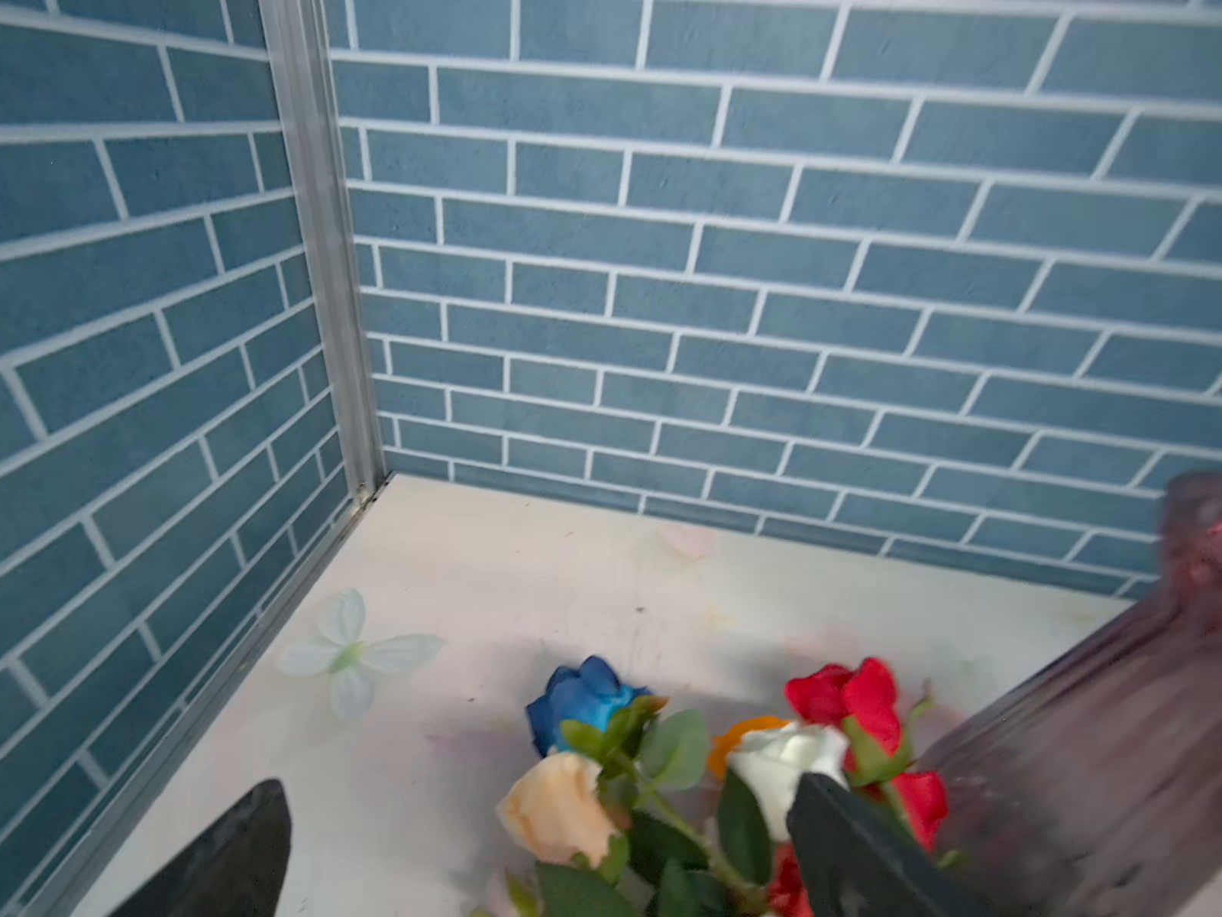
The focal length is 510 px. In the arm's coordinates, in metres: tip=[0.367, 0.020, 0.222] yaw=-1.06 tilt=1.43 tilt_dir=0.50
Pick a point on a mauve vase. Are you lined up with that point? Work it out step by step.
Mauve vase: pixel (1133, 754)
Going straight down, the gripper lands: below the image
Offset right in the image: about 0.250 m
Offset up in the image: about 0.065 m
Image right, in the arm's axes = (cos(yaw), sin(yaw)) = (cos(-1.06), sin(-1.06)) = (0.489, -0.872)
Image up, in the arm's axes = (-sin(yaw), cos(yaw)) = (0.872, 0.489)
Move = offset right * image right + offset up * image up = 0.250 * (0.489, -0.872) + 0.065 * (0.872, 0.489) = (0.179, -0.186) m
Target = tip + move = (0.367, 0.020) + (0.179, -0.186) = (0.546, -0.166) m
Length of the move = sqrt(0.179^2 + (-0.186)^2) = 0.258 m
Lined up (within 0.02 m)? 0.258 >= 0.02, so no
